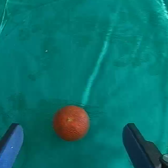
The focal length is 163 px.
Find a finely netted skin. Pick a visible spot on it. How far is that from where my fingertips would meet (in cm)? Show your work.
Where the fingertips would meet: at (73, 127), depth ≈ 12.9 cm
Finely netted skin: at (71, 122), depth ≈ 12.8 cm
Ahead = object depth − fingertip depth = 12.8 − 12.9 = -0.1 cm
Right of the fingertips ≈ -0.2 cm
Down from the fingertips ≈ -0.4 cm
Straight-line distance = √(ahead² + right² + down²) = √((-0.1)² + (-0.2)² + (-0.4)²) = 0.5 cm
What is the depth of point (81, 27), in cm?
18.3
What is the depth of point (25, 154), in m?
0.158
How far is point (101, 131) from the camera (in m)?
0.144
